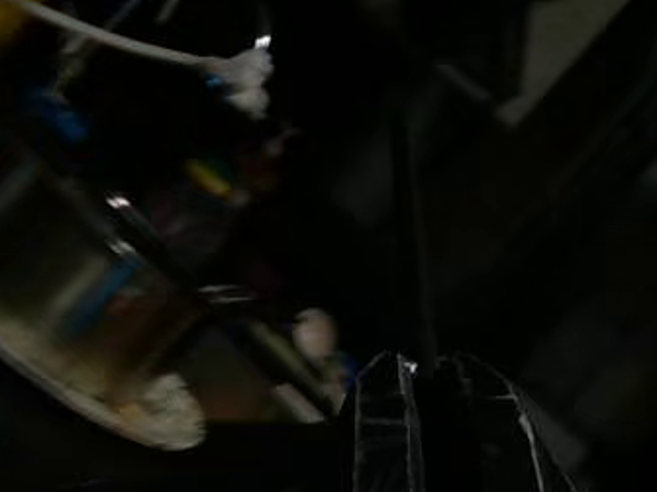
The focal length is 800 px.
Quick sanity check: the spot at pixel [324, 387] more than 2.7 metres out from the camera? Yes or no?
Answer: No.
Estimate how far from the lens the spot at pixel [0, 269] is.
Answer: 0.43 metres.
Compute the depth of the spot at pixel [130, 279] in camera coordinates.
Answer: 0.43 metres.
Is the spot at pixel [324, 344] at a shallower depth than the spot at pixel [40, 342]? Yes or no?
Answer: No.
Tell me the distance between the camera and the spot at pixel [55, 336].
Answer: 0.43 metres.
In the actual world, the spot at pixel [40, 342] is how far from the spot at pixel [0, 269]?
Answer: 0.04 metres.
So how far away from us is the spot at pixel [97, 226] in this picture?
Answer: 0.42 metres.
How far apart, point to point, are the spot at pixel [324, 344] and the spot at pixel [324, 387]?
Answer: 0.11 metres.
